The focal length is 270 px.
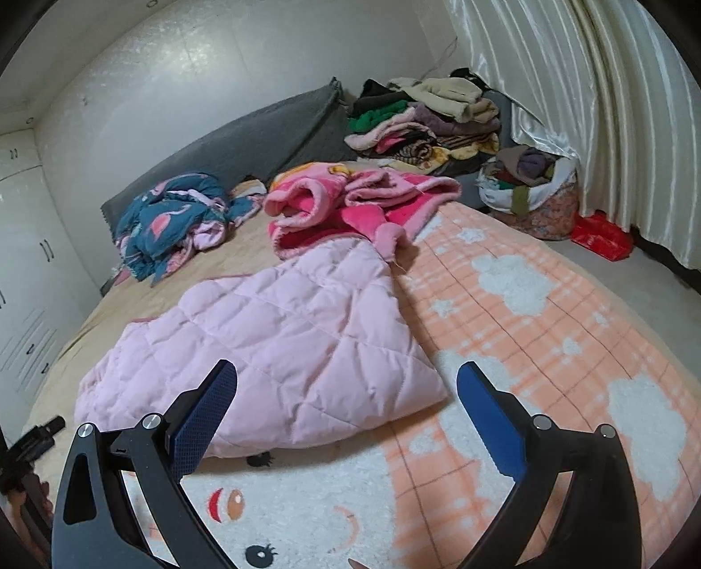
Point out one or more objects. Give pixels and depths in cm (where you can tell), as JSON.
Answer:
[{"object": "blue flamingo-print blanket", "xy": [170, 218], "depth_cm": 100.5}, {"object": "bright pink fleece", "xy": [358, 201]}, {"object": "full bag", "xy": [532, 192], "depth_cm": 99.4}, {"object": "grey headboard", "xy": [259, 134], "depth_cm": 163.7}]

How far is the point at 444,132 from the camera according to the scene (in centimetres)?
130.0

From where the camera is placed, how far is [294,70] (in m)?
1.575

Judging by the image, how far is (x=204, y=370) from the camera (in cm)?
24.0

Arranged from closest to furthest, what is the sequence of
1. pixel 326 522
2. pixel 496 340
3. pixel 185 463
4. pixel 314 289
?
pixel 185 463 → pixel 326 522 → pixel 496 340 → pixel 314 289

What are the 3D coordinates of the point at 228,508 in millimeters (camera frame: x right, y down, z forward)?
(-115, 212, 172)

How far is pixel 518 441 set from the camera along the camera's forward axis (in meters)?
0.056

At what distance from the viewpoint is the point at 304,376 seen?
0.224 meters

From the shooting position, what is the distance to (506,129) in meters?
1.220

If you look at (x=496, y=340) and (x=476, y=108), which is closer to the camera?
(x=496, y=340)

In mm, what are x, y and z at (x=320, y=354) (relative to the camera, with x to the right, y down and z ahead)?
(-27, 63, 239)

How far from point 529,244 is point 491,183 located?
1.003m

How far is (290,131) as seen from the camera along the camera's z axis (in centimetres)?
164.9

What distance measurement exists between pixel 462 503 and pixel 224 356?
25.7 cm

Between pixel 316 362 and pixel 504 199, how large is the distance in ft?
4.113

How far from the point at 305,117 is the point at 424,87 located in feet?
2.736

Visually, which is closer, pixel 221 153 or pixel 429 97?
pixel 429 97

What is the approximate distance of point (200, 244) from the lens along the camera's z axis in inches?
39.12
